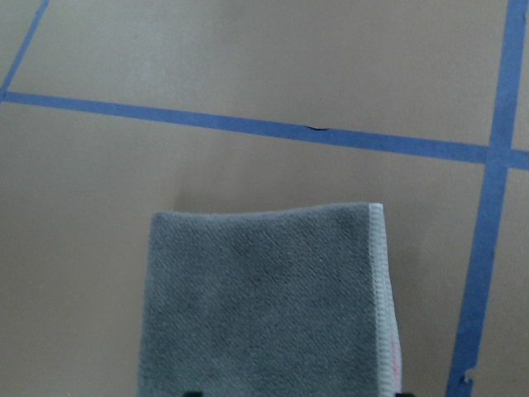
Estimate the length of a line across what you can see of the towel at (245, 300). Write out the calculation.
Actual size ≈ 13.2 cm
Endpoints: (145, 300), (392, 300)
Size in pixels = 392 - 145 = 247 px
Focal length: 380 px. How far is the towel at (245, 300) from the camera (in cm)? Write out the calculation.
Depth = focal length * actual size / size in pixels = 380 * 13.2 / 247 = 20.3 cm
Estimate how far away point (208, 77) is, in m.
0.275
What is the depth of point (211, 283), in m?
0.205
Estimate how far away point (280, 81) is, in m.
0.253
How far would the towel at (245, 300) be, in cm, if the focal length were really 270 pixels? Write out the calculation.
Depth = focal length * actual size / size in pixels = 270 * 13.2 / 247 = 14.4 cm
